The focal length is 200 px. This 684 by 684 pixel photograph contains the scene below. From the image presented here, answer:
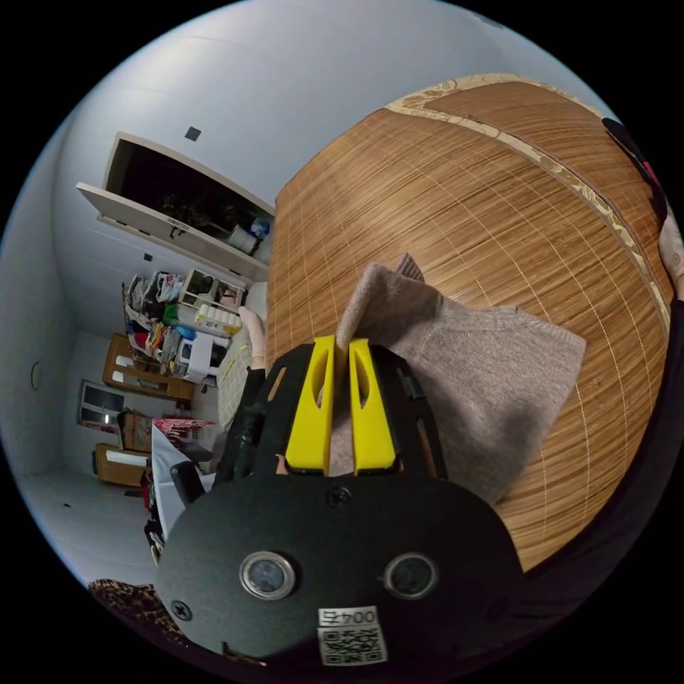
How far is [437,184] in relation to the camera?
382mm

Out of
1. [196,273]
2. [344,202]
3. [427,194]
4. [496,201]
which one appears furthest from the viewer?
[196,273]

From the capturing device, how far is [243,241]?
3285 mm

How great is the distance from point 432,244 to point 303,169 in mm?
1318

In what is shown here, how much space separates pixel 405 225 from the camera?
0.422m

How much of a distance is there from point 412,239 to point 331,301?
0.256m

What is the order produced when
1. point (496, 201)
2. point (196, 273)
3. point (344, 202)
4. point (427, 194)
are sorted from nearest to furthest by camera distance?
point (496, 201), point (427, 194), point (344, 202), point (196, 273)

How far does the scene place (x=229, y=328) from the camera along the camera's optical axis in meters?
2.819

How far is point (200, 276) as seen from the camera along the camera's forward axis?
2.530 m

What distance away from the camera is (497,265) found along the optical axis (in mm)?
265

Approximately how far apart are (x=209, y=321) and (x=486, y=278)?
3.313 m

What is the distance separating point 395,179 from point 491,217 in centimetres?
36.4

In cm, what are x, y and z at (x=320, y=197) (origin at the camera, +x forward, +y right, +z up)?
(75.3, -10.6, 67.7)

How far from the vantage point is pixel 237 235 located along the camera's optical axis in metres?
3.178

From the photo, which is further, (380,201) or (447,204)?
(380,201)

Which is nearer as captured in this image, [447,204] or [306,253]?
[447,204]

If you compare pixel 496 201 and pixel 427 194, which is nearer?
pixel 496 201

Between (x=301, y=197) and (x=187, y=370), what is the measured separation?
3008mm

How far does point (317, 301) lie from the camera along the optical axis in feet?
1.833

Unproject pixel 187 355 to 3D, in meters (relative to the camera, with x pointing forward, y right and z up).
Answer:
(2.537, -2.440, -0.123)

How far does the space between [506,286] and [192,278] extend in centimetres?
351.7

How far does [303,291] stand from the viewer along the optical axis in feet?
2.034

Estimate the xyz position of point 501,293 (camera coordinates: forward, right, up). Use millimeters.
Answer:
(256, 257, 86)
